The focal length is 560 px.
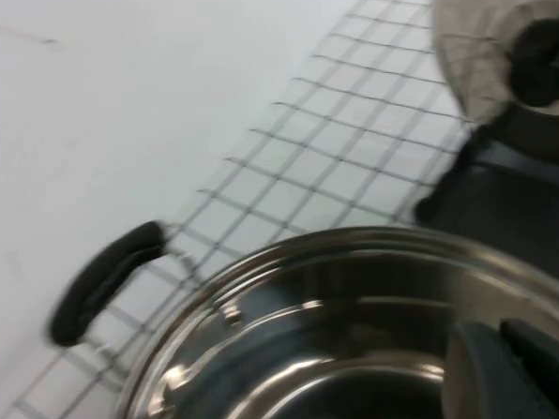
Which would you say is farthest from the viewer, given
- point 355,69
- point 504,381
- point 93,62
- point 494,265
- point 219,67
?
point 355,69

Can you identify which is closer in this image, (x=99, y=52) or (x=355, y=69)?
(x=99, y=52)

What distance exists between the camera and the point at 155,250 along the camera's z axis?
307 mm

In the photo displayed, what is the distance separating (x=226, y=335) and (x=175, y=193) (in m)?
0.23

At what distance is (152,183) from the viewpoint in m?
0.49

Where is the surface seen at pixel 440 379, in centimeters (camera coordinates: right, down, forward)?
(8.8, 9.3, 31.3)

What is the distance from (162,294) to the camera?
48.3cm

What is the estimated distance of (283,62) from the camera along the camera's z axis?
629 mm

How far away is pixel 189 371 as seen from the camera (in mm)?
304

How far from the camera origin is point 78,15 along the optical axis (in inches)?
14.69

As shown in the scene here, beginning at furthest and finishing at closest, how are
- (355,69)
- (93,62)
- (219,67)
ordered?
(355,69)
(219,67)
(93,62)

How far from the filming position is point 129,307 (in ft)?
1.57

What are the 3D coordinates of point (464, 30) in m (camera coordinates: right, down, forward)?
(0.130, -0.126, 0.407)

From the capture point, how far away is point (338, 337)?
0.33 metres

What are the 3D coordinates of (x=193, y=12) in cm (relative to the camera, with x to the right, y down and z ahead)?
(-7.1, -16.4, 47.5)

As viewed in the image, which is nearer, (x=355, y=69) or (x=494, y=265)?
(x=494, y=265)

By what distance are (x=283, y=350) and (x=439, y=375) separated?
0.288ft

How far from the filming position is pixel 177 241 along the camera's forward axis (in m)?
0.53

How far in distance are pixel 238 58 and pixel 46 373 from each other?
1.074ft

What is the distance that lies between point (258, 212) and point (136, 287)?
0.13 metres

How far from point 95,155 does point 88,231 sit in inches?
2.43

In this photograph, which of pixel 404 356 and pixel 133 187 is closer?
pixel 404 356

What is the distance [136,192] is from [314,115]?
246 millimetres
